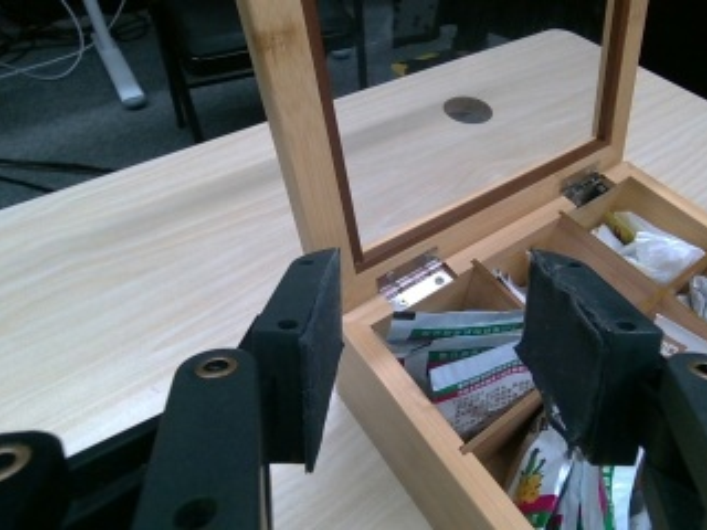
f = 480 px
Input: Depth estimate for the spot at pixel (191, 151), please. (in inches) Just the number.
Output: 16.7
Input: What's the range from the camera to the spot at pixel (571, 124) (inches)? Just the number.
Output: 10.8
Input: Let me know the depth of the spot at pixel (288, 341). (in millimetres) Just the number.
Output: 76
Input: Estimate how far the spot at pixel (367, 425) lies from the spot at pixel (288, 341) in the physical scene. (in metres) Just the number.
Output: 0.191
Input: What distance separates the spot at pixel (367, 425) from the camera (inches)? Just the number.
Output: 9.9
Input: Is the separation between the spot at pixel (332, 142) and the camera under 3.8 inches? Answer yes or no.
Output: no
